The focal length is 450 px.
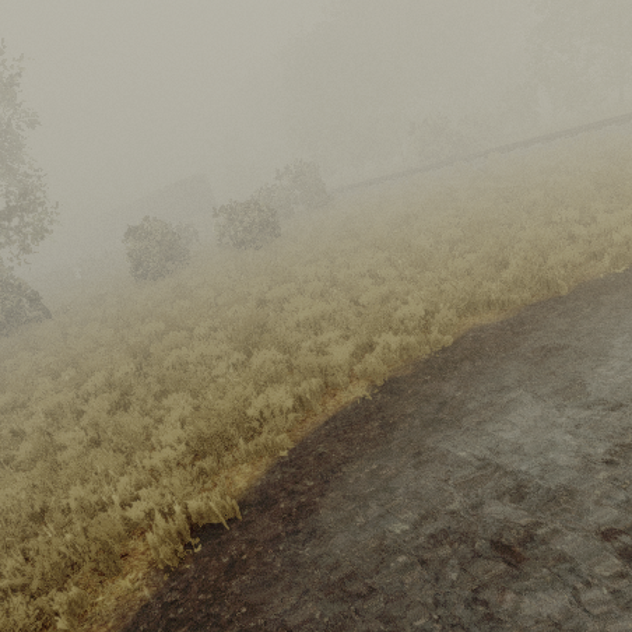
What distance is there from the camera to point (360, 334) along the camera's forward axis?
7.67 meters

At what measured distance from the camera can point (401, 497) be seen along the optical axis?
14.8 feet

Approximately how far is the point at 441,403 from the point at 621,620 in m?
3.06

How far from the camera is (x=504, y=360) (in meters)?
6.50

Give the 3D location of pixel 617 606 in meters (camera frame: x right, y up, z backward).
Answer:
(2.06, -2.00, -3.08)

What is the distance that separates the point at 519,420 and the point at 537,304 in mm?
3345

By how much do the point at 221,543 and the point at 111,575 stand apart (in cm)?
123

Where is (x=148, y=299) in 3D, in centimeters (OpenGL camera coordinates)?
(-607, 55, -1583)

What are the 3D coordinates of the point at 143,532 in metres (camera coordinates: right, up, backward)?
(-2.03, -2.53, -4.93)

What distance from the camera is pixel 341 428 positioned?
591 centimetres

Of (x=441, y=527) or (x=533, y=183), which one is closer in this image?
(x=441, y=527)

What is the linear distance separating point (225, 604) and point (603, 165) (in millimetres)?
17635

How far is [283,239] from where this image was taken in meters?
22.5

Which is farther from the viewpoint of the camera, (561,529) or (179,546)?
(179,546)

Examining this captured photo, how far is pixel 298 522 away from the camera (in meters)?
4.50

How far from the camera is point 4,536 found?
4.99 m

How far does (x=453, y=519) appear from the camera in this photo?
4.09m

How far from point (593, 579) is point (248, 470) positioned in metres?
3.68

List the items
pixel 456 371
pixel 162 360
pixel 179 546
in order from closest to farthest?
pixel 179 546 < pixel 456 371 < pixel 162 360

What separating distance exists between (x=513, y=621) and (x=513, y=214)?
11.1 metres

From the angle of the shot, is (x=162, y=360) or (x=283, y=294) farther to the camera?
(x=283, y=294)

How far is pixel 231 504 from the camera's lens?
15.5ft

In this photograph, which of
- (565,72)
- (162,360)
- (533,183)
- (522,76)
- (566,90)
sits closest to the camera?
(162,360)
